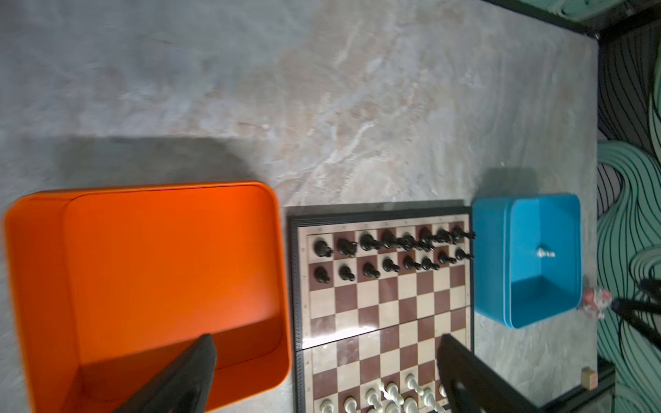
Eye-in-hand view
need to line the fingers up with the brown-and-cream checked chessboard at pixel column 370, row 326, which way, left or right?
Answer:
Right.
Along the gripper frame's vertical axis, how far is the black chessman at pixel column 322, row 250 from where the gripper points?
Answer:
0.065 meters down.
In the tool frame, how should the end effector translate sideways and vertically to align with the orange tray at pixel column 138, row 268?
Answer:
0.179 meters to the left, then 0.059 meters down.
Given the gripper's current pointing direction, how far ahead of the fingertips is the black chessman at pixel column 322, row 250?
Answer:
0.154 meters.
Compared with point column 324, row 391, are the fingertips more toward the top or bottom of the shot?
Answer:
Top.
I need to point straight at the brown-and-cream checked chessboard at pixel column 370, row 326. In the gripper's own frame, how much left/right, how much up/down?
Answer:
0.060 meters to the right, then 0.171 meters down.
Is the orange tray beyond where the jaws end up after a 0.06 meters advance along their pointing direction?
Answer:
Yes.
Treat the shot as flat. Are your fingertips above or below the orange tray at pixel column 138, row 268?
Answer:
Below.
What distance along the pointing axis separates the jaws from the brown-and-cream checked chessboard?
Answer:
0.146 meters.
